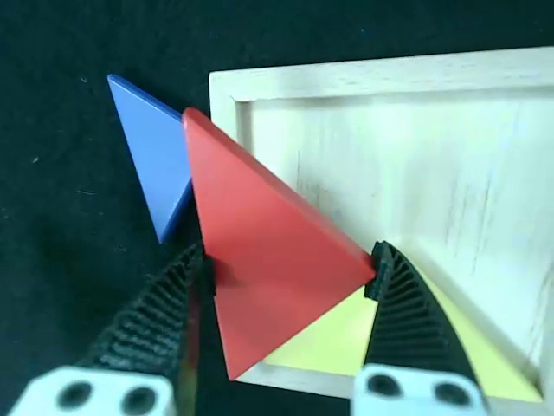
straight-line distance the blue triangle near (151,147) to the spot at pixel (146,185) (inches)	0.6
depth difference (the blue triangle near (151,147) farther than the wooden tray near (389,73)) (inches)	1.2
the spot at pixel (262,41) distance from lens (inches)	5.5
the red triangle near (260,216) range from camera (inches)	4.5
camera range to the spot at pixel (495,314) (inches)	5.2
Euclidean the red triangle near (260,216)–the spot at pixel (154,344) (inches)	1.8
